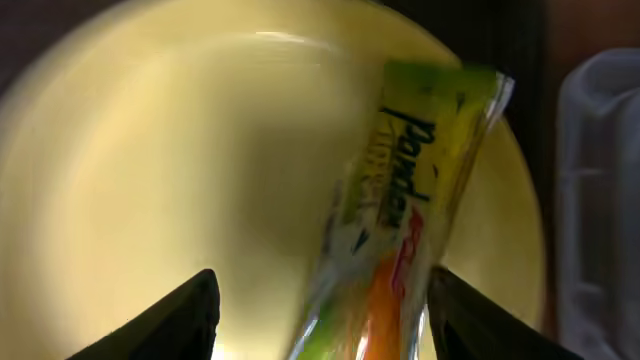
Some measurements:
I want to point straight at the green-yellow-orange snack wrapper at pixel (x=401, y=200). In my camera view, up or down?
up
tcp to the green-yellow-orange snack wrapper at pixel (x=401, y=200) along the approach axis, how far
0.8 inches
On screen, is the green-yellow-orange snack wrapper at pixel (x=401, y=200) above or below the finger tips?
above
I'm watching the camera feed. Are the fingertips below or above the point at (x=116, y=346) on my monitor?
above
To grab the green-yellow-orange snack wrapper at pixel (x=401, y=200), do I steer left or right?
right
